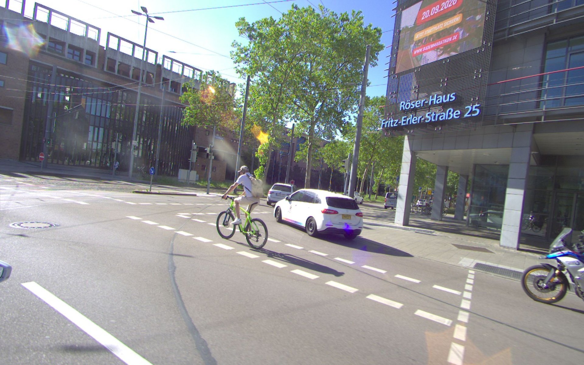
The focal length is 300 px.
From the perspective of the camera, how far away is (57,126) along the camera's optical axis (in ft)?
133

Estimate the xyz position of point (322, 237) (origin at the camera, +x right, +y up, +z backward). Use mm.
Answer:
(1003, -1534, -10211)

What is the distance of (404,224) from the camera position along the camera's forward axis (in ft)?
53.1

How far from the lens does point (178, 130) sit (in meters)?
52.7

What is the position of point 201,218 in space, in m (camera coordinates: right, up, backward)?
(-3.22, -0.93, -10.52)

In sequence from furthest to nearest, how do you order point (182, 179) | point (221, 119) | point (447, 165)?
point (221, 119) → point (182, 179) → point (447, 165)

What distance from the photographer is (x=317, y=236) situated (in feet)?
31.7

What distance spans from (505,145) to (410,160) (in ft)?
14.6

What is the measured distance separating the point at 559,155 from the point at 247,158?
217 feet

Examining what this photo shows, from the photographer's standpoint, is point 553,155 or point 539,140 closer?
point 539,140

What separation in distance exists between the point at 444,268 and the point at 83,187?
1741 cm

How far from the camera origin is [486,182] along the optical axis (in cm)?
2081

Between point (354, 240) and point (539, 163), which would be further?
point (539, 163)

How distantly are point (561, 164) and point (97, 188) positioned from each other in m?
24.4

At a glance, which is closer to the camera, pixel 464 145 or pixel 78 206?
pixel 78 206

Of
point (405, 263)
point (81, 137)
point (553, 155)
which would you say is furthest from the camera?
point (81, 137)

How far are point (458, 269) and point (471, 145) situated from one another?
743 centimetres

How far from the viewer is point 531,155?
11.8 metres

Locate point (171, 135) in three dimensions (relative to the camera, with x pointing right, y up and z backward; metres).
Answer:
(-20.84, 9.11, -51.29)

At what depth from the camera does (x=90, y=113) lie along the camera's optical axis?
42.3 metres

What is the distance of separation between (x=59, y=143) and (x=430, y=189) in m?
53.3

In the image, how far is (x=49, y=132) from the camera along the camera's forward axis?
34869 millimetres

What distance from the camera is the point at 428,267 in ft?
25.3
